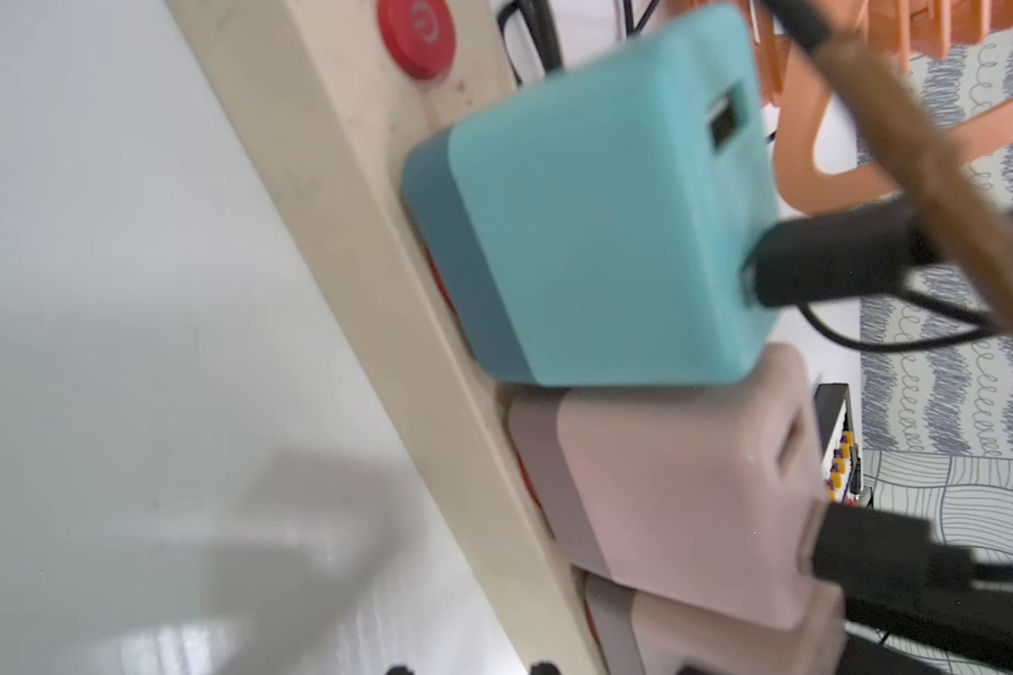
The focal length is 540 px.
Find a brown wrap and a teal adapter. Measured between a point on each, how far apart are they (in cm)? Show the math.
Brown wrap: pixel (979, 237), depth ≈ 5.1 cm
Teal adapter: pixel (592, 204), depth ≈ 6.4 cm
Offset in the image plane ≈ 3.5 cm
Depth offset = 6.4 − 5.1 = 1.3 cm
Distance = √(offset in the image plane² + depth offset²) = √(3.5² + 1.3²) = 3.7 cm
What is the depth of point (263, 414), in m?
0.101
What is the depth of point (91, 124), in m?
0.081
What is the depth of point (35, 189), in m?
0.076
